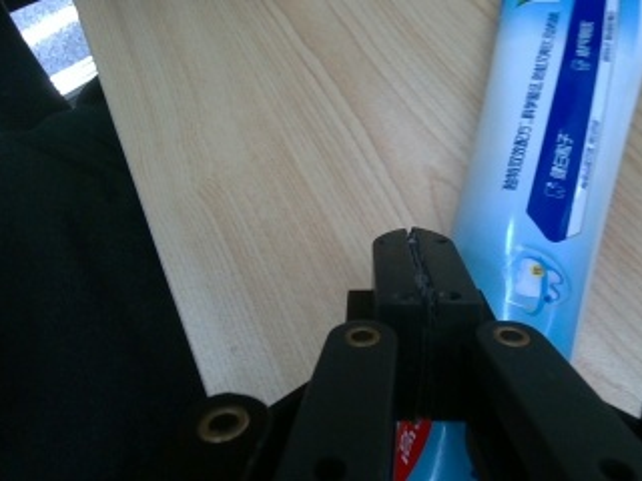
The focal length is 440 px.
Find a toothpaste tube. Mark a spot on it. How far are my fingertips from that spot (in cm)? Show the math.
Where the fingertips would meet: pixel (406, 265), depth ~ 11.2 cm
Toothpaste tube: pixel (574, 45), depth ~ 13.5 cm
Forward = object depth - fingertip depth = 13.5 - 11.2 = 2.3 cm
Right of the fingertips ~ 5.4 cm
Down from the fingertips ~ -6.7 cm
Straight-line distance = sqrt(forward**2 + right**2 + down**2) = sqrt(2.3**2 + 5.4**2 + (-6.7)**2) = 8.9 cm
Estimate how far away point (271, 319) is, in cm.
14.5
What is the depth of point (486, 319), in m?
0.080
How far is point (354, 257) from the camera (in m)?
0.148
